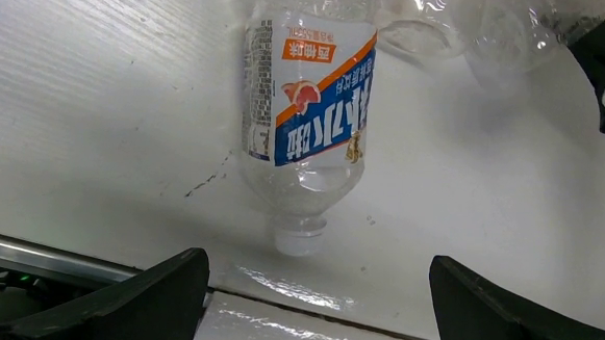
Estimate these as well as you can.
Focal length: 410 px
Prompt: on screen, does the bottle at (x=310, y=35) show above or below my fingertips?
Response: above

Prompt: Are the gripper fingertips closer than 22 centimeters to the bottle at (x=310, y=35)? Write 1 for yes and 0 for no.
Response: 1

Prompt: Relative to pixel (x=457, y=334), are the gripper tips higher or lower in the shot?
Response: higher

